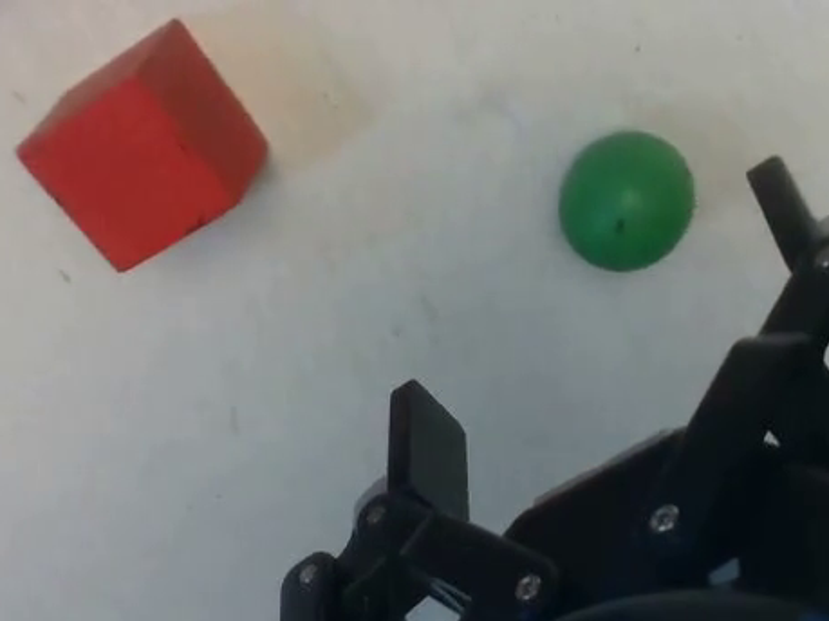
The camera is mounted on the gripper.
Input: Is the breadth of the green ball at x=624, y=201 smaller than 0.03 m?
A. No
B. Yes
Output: A.
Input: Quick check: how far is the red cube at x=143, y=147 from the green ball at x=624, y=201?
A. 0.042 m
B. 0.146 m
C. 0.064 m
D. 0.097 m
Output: B.
